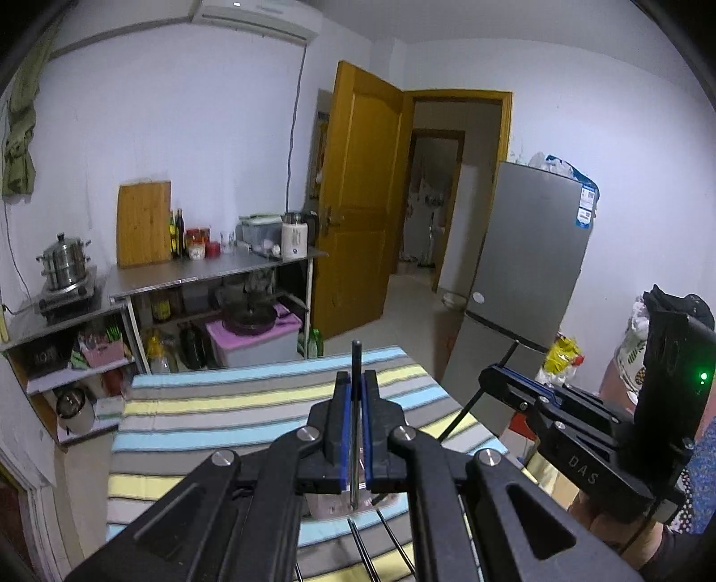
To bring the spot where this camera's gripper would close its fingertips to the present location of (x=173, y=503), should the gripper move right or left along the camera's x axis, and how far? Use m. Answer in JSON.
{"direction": "left", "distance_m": 0.044}

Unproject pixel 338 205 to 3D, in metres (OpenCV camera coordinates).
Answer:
(-0.098, -0.640, 1.645)

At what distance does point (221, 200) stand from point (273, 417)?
138.9 cm

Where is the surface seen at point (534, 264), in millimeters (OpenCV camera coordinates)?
(792, -190, 1016)

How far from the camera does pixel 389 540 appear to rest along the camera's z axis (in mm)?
300

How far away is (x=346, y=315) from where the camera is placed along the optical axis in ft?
6.95

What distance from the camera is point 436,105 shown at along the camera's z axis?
8.359ft

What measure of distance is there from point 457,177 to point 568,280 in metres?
2.26

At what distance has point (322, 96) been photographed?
1.53 metres

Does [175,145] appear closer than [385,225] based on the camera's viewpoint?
Yes

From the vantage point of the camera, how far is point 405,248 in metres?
3.81

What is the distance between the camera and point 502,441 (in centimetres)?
129.3

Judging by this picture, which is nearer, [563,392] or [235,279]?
[563,392]

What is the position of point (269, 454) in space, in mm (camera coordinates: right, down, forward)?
(-25, 43, 70)

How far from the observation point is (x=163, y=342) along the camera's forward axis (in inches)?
51.72

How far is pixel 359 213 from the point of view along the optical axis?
1.80 m

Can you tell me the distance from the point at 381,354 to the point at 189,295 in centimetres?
118.7

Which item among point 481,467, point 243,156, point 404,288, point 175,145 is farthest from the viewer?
point 404,288

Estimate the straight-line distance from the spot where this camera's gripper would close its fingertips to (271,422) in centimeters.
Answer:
43.7

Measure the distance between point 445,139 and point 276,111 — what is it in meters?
2.26

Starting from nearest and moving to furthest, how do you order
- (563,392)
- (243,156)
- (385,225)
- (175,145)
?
1. (563,392)
2. (175,145)
3. (243,156)
4. (385,225)

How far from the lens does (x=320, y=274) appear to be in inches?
68.95

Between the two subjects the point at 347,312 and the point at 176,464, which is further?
the point at 347,312

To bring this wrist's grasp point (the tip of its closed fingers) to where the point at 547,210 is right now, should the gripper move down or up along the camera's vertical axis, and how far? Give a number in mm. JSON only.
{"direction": "up", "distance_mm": 446}

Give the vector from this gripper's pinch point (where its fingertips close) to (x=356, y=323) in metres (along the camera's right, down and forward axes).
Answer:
(0.023, 0.096, 2.138)

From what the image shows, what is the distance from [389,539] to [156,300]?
58.42 inches

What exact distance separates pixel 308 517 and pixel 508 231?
125.0cm
